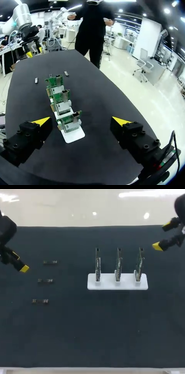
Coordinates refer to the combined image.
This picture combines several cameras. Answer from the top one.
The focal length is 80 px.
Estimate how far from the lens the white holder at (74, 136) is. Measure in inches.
10.7
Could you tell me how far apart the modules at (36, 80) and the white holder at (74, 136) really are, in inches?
15.7
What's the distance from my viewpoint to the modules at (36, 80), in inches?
16.3
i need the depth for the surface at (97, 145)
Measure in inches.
10.4
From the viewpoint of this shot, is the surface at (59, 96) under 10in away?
yes
